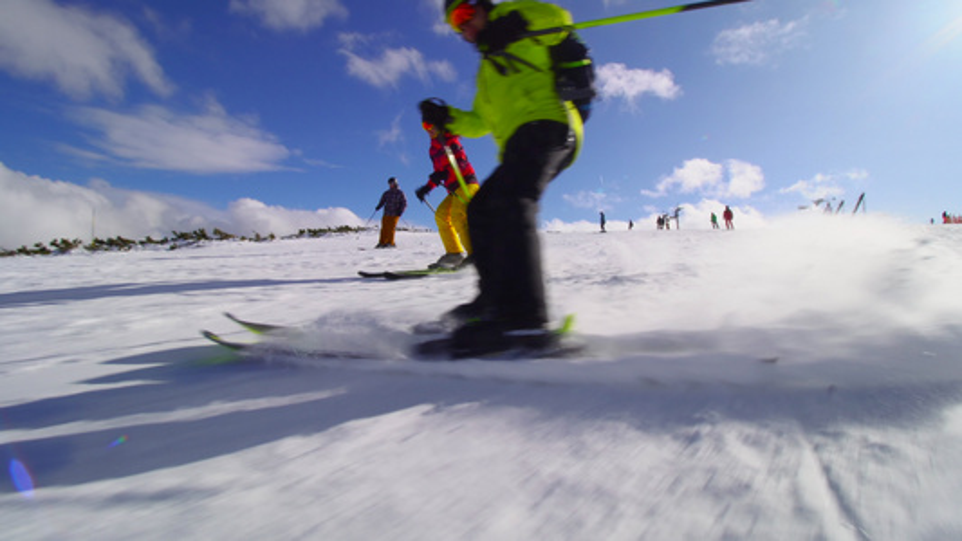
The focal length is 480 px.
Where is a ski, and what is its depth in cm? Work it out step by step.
Position in the image: (417, 350)
Edges: (201, 332), (583, 347)
Size in pixels = sqrt((583 - 201)**2 + (347 - 332)**2) = 382 px
Physical size ~ 152.8 cm
Distance = focal length * physical size / size in pixels = 480 * 152.8 / 382 = 192.0 cm
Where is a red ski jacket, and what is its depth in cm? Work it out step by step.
Position in the image: (446, 165)
Edges: (443, 136), (453, 192)
Size in pixels = sqrt((453 - 443)**2 + (192 - 136)**2) = 57 px
Physical size ~ 57.8 cm
Distance = focal length * physical size / size in pixels = 480 * 57.8 / 57 = 486.7 cm
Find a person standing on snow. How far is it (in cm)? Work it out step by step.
Position in the image: (453, 199)
Edges: (444, 132), (457, 267)
Size in pixels = sqrt((457 - 444)**2 + (267 - 132)**2) = 136 px
Physical size ~ 138.3 cm
Distance = focal length * physical size / size in pixels = 480 * 138.3 / 136 = 488.1 cm
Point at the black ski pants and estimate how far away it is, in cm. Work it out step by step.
Position in the image: (517, 222)
Edges: (500, 320), (536, 121)
Size in pixels = sqrt((536 - 500)**2 + (320 - 121)**2) = 202 px
Physical size ~ 89.1 cm
Distance = focal length * physical size / size in pixels = 480 * 89.1 / 202 = 211.7 cm
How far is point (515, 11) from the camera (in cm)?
229.1
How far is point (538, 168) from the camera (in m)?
2.19
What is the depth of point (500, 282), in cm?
208.2
